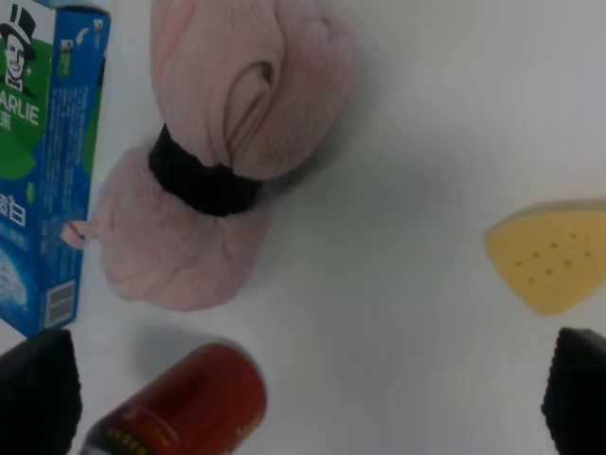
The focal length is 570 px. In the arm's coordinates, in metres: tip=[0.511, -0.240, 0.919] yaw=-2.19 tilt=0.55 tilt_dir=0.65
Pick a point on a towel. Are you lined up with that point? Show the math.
Towel: pixel (226, 104)
Spot straight below the gripper: (505, 213)
Error right in the picture ≈ -0.102 m
Error up in the picture ≈ 0.053 m
Picture right, in the arm's axes = (cos(yaw), sin(yaw)) = (cos(-2.19), sin(-2.19)) = (-0.580, -0.814)
Picture up, in the arm's axes = (-sin(yaw), cos(yaw)) = (0.814, -0.580)
Move = error right × picture right + error up × picture up = -0.102 × (-0.580, -0.814) + 0.053 × (0.814, -0.580) = (0.102, 0.052) m
New position = tip + move = (0.511, -0.240) + (0.102, 0.052) = (0.613, -0.188) m
Length of the move = √(0.102² + 0.052²) = 0.114 m
Lined up (within 0.02 m)? 0.114 ≥ 0.02, so no
